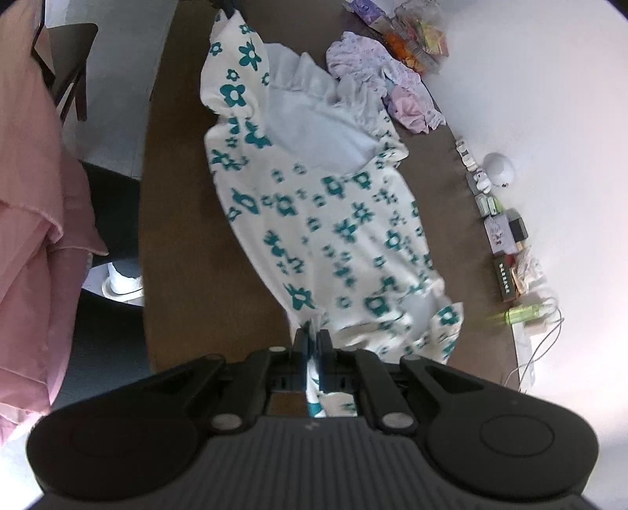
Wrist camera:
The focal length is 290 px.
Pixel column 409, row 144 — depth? 52.4 cm.
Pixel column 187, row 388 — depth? 6.4 cm.
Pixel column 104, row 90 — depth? 82.5 cm.
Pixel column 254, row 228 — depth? 25.0 cm.
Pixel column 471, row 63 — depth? 68.7 cm.
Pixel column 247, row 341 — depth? 23.0 cm.
